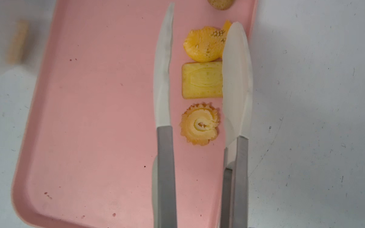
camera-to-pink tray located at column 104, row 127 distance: 0.224m
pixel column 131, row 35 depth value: 0.239m
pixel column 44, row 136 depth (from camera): 0.231m
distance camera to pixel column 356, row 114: 0.205m
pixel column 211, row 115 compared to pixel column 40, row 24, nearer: pixel column 211, row 115
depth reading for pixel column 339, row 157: 0.198m
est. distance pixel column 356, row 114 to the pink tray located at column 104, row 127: 0.263m
